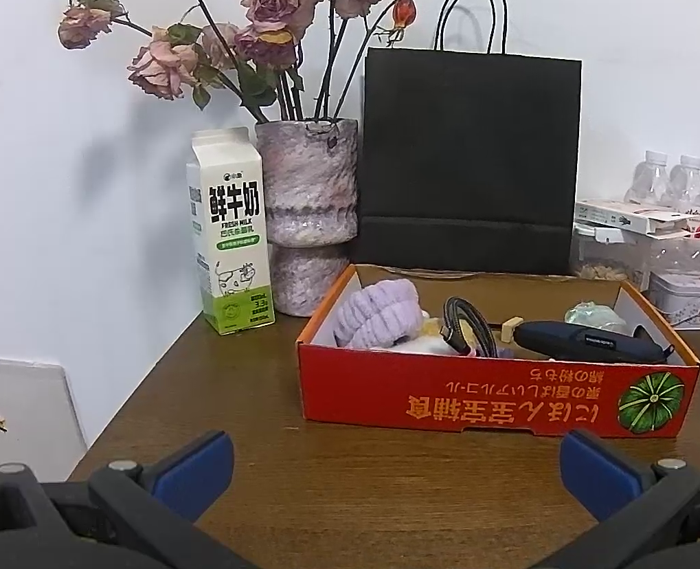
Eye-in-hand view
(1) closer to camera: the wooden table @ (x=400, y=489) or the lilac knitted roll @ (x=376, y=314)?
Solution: The wooden table, it seems.
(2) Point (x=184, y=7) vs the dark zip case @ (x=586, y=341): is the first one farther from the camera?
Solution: Yes.
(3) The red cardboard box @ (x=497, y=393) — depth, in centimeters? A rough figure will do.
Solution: Close to 37 centimeters.
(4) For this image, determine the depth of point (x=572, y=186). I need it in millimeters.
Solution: It's roughly 550 millimeters from the lens.
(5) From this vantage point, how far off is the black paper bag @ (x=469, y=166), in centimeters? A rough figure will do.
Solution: About 57 centimeters from the camera.
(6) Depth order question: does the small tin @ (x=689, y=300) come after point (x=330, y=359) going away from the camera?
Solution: Yes.
